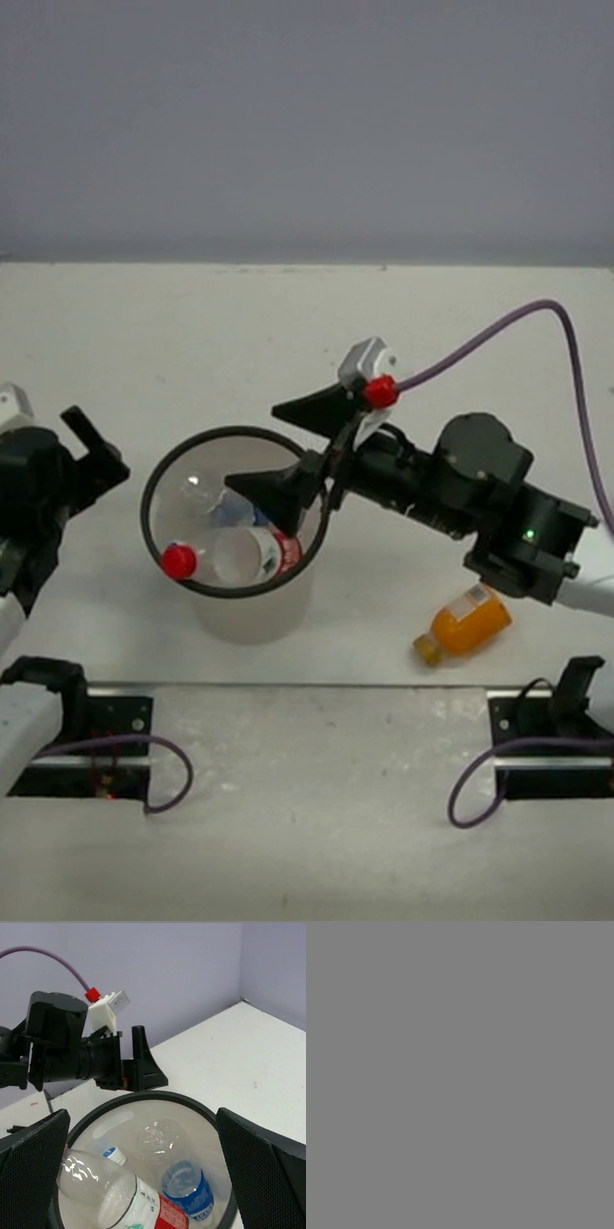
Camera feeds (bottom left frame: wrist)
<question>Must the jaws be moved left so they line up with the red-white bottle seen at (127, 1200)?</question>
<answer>Yes.</answer>
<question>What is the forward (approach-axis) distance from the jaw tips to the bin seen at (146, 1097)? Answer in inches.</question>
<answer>4.1 in.</answer>
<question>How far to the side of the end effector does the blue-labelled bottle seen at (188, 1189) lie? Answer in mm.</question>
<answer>59 mm to the right.</answer>
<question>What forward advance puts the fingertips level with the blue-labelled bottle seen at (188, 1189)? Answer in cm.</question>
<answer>1.6 cm.</answer>
